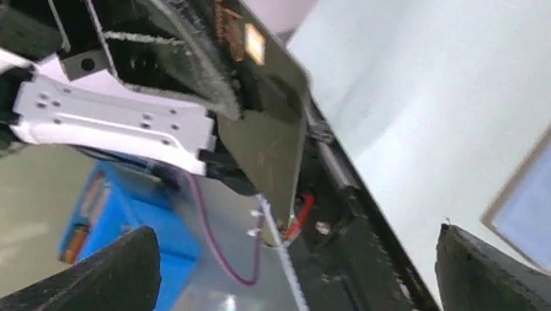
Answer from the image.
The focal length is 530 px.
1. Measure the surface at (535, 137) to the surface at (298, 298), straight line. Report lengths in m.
0.310
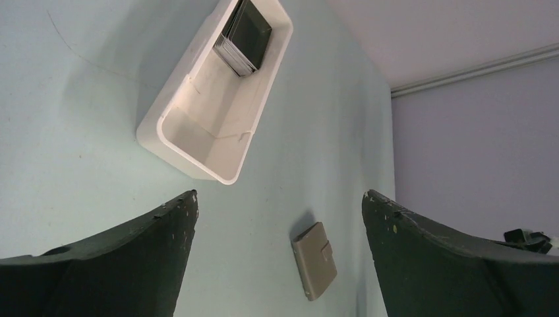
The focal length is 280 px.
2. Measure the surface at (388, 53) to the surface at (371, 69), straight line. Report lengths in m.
0.070
